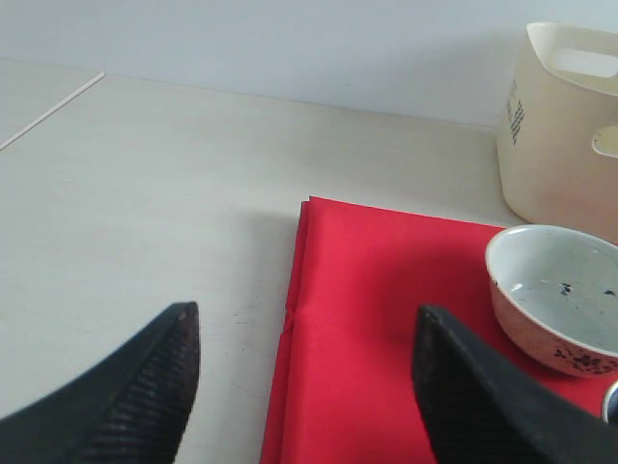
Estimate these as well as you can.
what is distance of the bowl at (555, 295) to the camera
Measure in cm. Reply in plain English.
From the lens, the bowl is about 36.4 cm away.

Exercise: find the lateral displacement from the fingertips to the bowl. Measure in cm. Reply in plain English.
Lining my fingers up with the bowl takes a sideways move of 18.7 cm right.

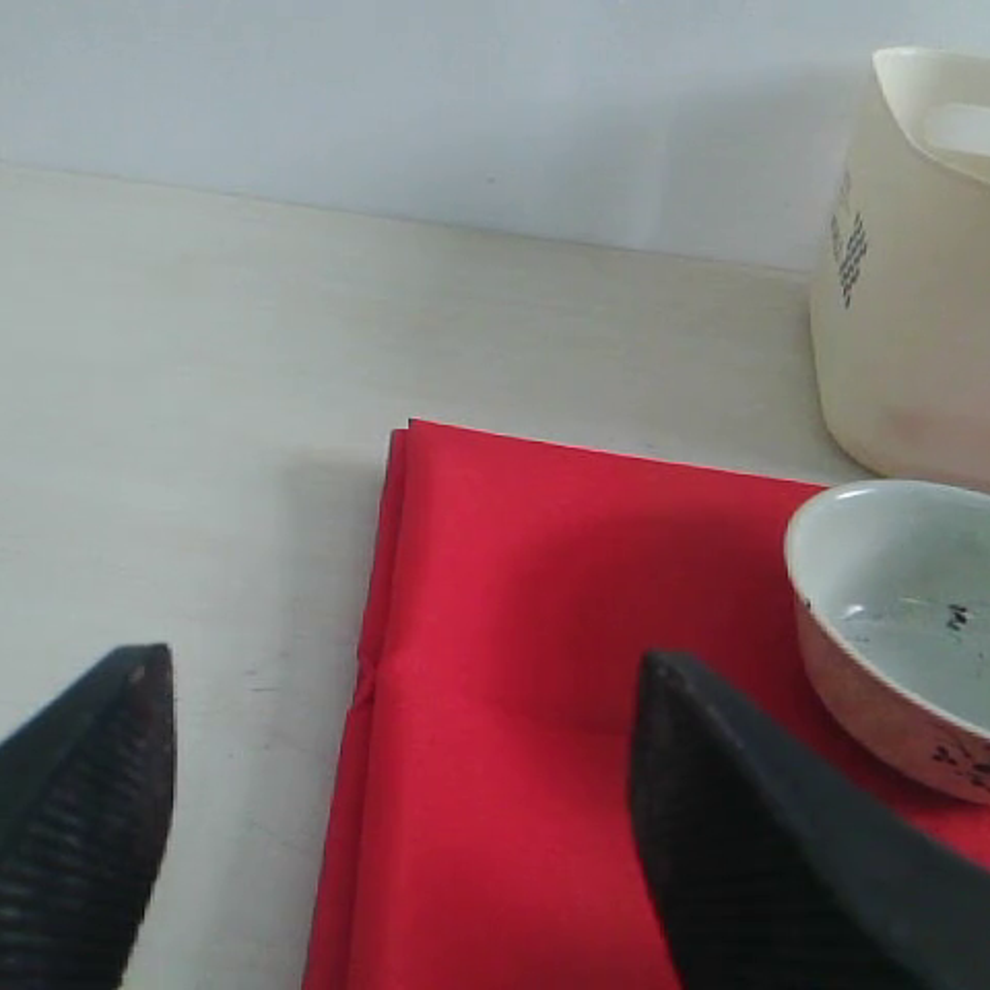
what is distance of the red cloth at (551, 663) to the camera
Measure in cm. Reply in plain English.
From the lens, the red cloth at (551, 663) is about 34.4 cm away.

Exercise: find the lateral displacement from the fingertips to the red cloth at (551, 663). Measure in cm. Reply in plain English.
Lining my fingers up with the red cloth at (551, 663) takes a sideways move of 4.8 cm right.

